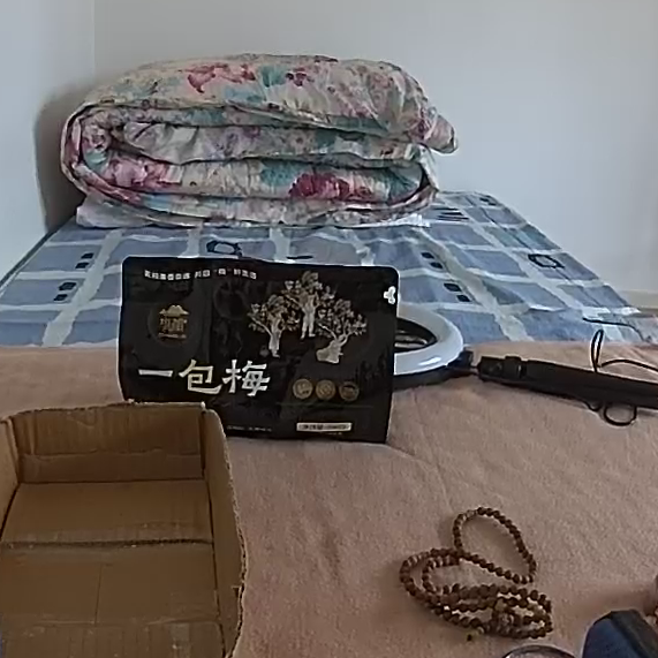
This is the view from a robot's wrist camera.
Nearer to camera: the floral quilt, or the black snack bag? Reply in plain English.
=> the black snack bag
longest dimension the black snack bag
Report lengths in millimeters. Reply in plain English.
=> Roughly 232 mm at its longest.
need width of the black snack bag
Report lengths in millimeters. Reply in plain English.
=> Looks like 147 mm.
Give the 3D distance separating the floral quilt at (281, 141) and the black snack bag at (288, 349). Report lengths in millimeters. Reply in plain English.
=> About 802 mm apart.
